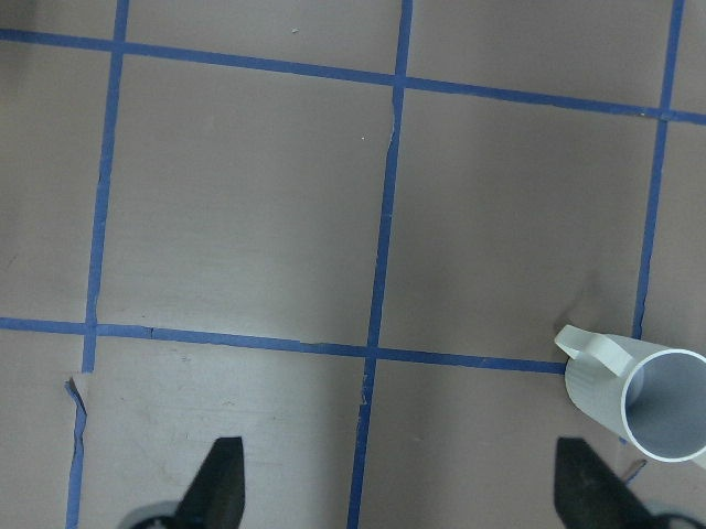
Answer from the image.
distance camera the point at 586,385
423 mm

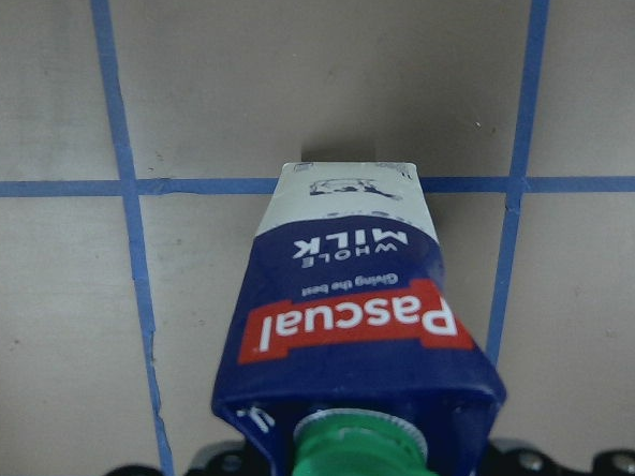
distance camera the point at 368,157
297 mm

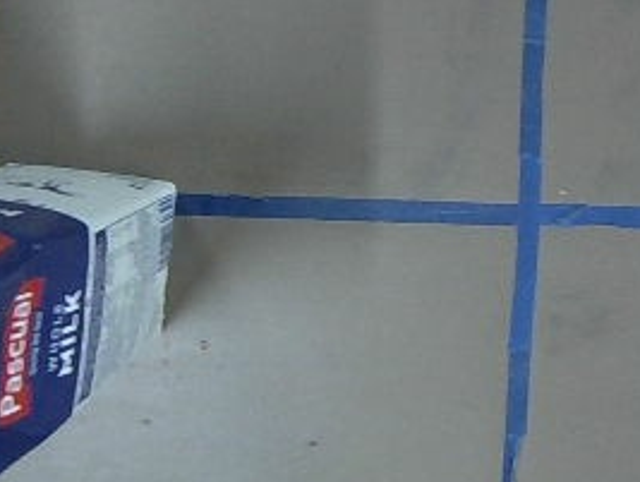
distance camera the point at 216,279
512 mm

